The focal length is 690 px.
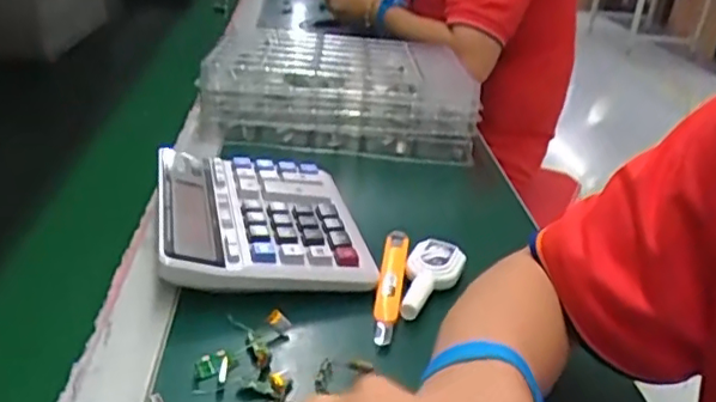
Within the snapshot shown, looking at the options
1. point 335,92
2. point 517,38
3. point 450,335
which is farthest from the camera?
point 517,38

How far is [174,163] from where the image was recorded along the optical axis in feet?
1.826

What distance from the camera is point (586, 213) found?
0.363m

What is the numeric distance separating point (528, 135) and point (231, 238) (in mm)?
741

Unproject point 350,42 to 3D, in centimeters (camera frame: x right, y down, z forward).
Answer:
(-1.0, -21.1, 91.3)

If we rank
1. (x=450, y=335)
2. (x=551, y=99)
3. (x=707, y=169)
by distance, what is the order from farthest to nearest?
1. (x=551, y=99)
2. (x=450, y=335)
3. (x=707, y=169)

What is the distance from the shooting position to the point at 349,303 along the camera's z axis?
487 millimetres

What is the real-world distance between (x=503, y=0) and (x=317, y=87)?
1.308 feet

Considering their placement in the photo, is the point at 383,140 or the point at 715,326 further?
the point at 383,140

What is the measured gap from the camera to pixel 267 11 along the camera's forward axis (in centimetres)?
130.0

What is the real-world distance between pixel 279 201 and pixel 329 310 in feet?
0.352

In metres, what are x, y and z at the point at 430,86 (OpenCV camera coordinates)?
(0.076, -0.119, 0.715)

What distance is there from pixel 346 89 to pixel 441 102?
9.9 cm

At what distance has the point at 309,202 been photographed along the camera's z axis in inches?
21.82

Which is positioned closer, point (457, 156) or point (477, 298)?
point (477, 298)

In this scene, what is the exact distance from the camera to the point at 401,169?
0.722m

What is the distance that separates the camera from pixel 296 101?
70.3 cm

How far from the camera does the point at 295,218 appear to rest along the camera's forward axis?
0.528m

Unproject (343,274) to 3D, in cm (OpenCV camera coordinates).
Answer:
(-1.1, 5.2, 48.4)

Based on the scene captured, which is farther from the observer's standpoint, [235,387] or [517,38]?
[517,38]

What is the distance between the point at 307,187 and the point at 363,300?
0.424 ft

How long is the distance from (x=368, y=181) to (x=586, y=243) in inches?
14.98

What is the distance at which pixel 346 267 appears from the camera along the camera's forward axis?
0.484m
